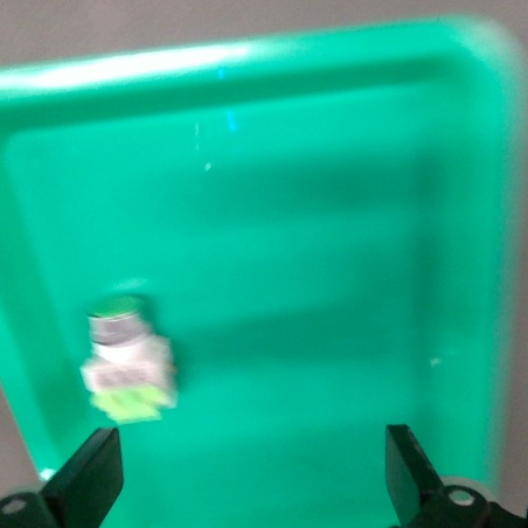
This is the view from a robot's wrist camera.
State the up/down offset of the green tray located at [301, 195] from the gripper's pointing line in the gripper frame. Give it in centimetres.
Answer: up: 10 cm
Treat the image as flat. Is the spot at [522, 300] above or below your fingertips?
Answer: above
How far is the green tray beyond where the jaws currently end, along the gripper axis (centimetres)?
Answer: about 8 cm
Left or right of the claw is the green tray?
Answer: right
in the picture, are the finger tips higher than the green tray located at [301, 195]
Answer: no
